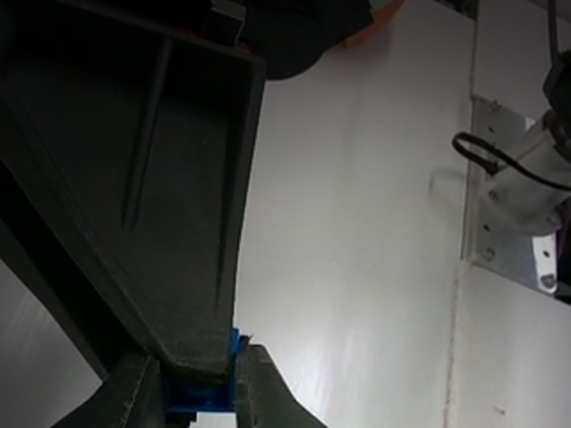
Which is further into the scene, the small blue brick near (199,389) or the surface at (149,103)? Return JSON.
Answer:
{"estimate": "surface at (149,103)"}
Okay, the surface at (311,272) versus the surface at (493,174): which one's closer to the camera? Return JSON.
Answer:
{"estimate": "surface at (311,272)"}
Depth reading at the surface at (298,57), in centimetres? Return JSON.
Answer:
{"estimate_cm": 28.0}
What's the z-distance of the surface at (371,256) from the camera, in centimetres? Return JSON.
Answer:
{"estimate_cm": 54.9}
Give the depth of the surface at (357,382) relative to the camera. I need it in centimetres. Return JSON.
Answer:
{"estimate_cm": 48.1}
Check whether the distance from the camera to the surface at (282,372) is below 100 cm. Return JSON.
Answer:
{"estimate": true}
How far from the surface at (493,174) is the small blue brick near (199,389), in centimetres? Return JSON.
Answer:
{"estimate_cm": 53.8}
